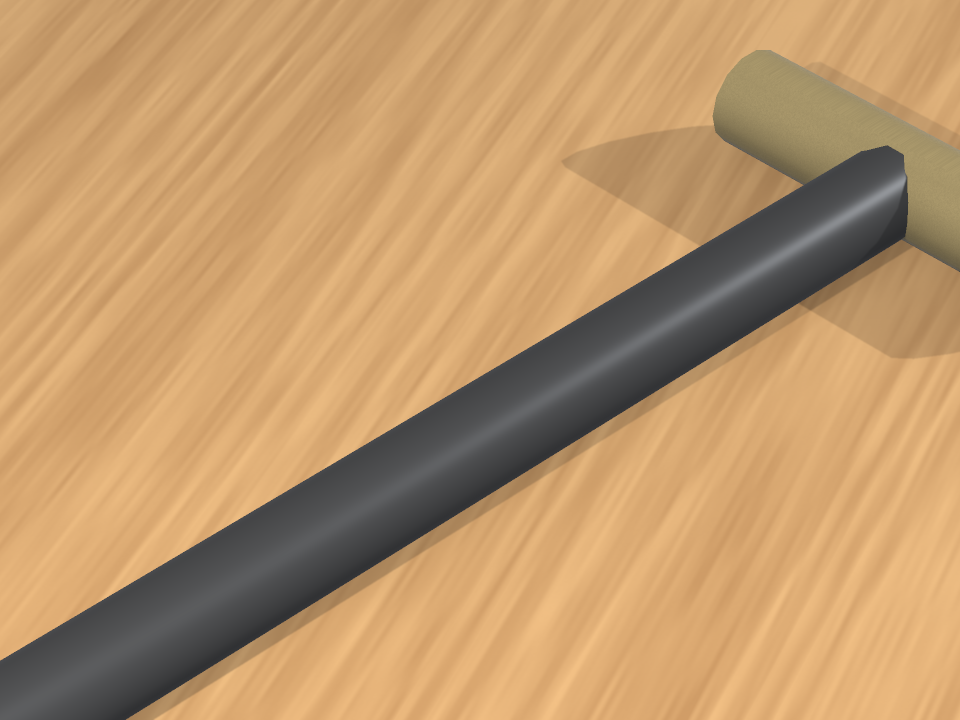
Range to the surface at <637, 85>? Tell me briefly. Close to 92.0 cm.
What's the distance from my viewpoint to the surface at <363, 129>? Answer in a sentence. It's roughly 90.4 cm from the lens.
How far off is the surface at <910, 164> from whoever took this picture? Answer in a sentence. Its depth is about 84.5 cm.
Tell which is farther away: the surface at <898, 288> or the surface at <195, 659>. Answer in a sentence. The surface at <898, 288> is further.
